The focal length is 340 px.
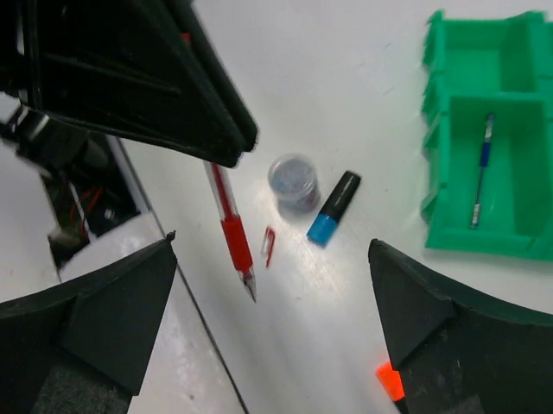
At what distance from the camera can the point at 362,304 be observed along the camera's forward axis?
0.393 m

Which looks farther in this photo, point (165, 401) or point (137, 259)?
point (165, 401)

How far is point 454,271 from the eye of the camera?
395 mm

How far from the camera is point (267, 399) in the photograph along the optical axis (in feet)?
1.205

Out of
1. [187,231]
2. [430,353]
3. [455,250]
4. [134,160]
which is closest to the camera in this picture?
[430,353]

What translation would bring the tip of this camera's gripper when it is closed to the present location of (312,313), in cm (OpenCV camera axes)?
(3.9, 10.8, 24.6)

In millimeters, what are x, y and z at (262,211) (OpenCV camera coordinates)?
(-29, 10, 449)

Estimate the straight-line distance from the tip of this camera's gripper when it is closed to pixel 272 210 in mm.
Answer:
299

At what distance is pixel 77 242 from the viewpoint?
46.1cm

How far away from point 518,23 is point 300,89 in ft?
0.994

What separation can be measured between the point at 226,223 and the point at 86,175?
0.376 m

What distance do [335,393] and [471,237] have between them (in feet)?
0.734

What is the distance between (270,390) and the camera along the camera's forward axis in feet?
1.215

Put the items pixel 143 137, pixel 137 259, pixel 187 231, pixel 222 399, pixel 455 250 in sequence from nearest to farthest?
pixel 137 259
pixel 143 137
pixel 222 399
pixel 455 250
pixel 187 231

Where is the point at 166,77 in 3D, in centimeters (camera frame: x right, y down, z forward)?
(-4.7, -5.1, 13.4)

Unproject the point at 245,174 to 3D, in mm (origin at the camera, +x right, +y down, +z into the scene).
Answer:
(-53, -42, 472)

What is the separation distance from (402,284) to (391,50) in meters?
0.510

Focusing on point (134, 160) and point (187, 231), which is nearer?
point (187, 231)

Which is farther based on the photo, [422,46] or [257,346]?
[422,46]

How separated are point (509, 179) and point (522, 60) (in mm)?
153

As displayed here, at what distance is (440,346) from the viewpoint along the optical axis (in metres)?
0.081

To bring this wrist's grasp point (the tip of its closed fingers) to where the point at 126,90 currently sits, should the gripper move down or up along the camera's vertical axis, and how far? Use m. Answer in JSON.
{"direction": "up", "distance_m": 0.066}

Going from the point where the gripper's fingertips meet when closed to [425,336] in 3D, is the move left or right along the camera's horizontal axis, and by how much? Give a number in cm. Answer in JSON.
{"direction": "right", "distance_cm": 4.3}

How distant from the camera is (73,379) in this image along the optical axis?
79 millimetres

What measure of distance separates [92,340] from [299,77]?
0.500m

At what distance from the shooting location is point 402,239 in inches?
16.34

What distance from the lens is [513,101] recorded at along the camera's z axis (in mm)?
377
